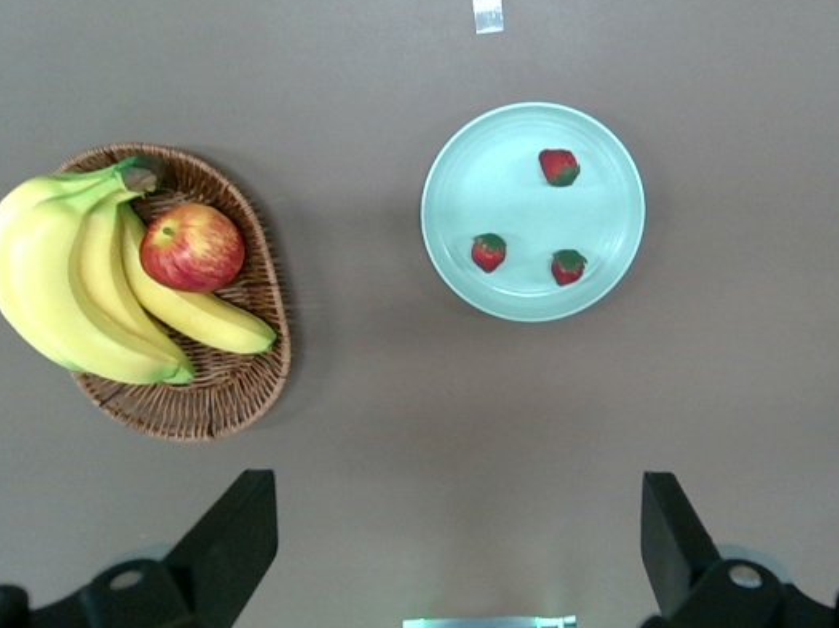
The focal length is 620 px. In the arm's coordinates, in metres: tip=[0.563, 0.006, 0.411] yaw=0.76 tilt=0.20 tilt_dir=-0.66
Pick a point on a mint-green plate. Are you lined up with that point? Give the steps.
Mint-green plate: at (486, 187)
Going straight down, the gripper lands at: (473, 191)
Offset right in the image: about 0.011 m
Offset up in the image: about 0.003 m
Image right, in the arm's axes = (cos(yaw), sin(yaw)) = (cos(0.76), sin(0.76)) = (0.725, 0.689)
Image up, in the arm's axes = (-sin(yaw), cos(yaw)) = (-0.689, 0.725)
Move = offset right * image right + offset up * image up = 0.011 * (0.725, 0.689) + 0.003 * (-0.689, 0.725) = (0.006, 0.010) m
Target = tip + move = (0.563, 0.006) + (0.006, 0.010) = (0.569, 0.016) m
Length of the move = sqrt(0.006^2 + 0.010^2) = 0.012 m
Lined up (within 0.02 m)? 0.012 < 0.02, so yes
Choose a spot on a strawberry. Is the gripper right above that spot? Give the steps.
Strawberry: at (561, 168)
Going straight down, the gripper lands at: (473, 191)
Offset right in the image: about 0.076 m
Offset up in the image: about 0.023 m
Image right, in the arm's axes = (cos(yaw), sin(yaw)) = (cos(0.76), sin(0.76)) = (0.725, 0.689)
Image up, in the arm's axes = (-sin(yaw), cos(yaw)) = (-0.689, 0.725)
Move = offset right * image right + offset up * image up = 0.076 * (0.725, 0.689) + 0.023 * (-0.689, 0.725) = (0.039, 0.069) m
Target = tip + move = (0.563, 0.006) + (0.039, 0.069) = (0.602, 0.075) m
Length of the move = sqrt(0.039^2 + 0.069^2) = 0.079 m
Lined up (within 0.02 m)? 0.079 >= 0.02, so no
